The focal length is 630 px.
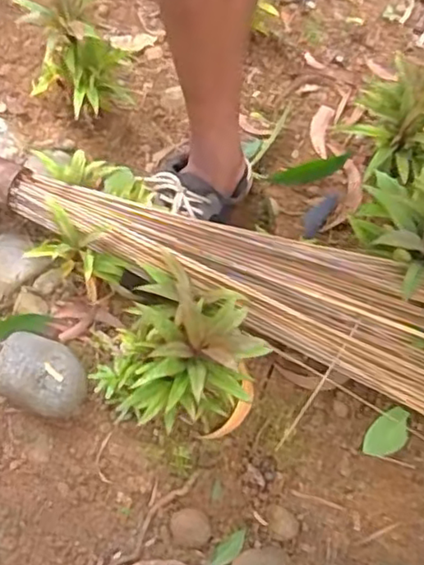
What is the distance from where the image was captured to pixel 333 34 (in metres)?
0.930

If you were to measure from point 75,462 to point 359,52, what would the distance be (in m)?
0.672

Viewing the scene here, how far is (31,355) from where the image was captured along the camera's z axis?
2.105 feet

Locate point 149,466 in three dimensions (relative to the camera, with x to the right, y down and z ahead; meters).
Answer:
(-0.066, 0.194, 0.645)

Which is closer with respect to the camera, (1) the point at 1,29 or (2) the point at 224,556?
(2) the point at 224,556

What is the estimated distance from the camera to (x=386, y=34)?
93.1cm

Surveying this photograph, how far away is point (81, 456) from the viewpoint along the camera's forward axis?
64.8 centimetres

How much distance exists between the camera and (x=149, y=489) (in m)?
0.641

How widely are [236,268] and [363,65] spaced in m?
0.443

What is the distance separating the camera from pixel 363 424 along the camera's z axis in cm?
70.0

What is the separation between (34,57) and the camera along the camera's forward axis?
0.904m

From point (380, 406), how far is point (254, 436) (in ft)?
0.469

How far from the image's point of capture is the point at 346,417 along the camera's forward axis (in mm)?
700

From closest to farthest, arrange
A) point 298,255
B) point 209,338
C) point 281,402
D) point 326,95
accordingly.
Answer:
point 209,338, point 298,255, point 281,402, point 326,95

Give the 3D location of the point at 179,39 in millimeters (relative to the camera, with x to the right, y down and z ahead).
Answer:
(-30, -213, 567)

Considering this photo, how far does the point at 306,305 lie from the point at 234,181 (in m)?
0.221

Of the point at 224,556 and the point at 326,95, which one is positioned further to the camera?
the point at 326,95

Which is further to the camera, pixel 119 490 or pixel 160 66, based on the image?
pixel 160 66

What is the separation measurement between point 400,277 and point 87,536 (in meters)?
0.402

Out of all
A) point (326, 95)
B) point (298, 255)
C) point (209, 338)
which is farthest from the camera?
point (326, 95)

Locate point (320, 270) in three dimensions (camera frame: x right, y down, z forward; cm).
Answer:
(10.1, -1.0, 60.9)

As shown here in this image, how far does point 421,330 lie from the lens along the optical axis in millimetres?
577

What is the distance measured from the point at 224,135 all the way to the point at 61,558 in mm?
475
